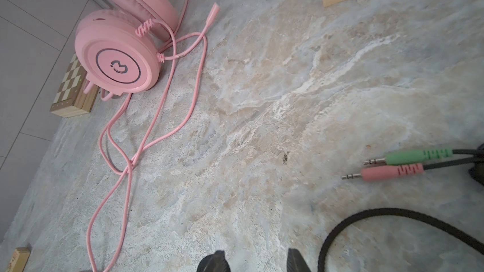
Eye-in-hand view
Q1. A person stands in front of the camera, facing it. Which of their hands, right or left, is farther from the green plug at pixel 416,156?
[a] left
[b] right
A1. b

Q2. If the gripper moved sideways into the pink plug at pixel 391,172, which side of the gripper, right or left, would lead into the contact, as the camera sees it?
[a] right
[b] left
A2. a

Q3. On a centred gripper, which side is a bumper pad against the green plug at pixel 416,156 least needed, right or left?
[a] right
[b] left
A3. b

